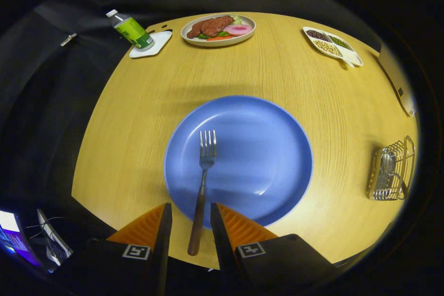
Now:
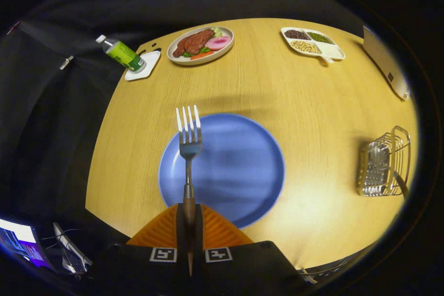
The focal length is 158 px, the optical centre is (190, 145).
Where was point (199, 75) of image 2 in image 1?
[216, 58]
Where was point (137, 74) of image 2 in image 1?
[144, 52]
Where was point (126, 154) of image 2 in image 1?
[123, 136]
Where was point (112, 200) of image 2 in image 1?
[103, 189]
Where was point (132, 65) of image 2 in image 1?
[139, 42]
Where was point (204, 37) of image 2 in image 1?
[223, 22]
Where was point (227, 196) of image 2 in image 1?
[243, 192]
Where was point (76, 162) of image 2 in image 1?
[65, 144]
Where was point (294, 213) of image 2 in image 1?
[310, 213]
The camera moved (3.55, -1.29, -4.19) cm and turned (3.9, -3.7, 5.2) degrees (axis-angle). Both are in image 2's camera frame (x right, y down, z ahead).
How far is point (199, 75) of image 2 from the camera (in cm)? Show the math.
Same point in image 1: (216, 58)
Lens distortion: too large to triangulate
Depth by eye ~ 34.8 cm
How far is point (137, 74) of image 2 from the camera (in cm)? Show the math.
Same point in image 1: (144, 52)
Lens distortion: too large to triangulate
Depth by eye ~ 46.6 cm
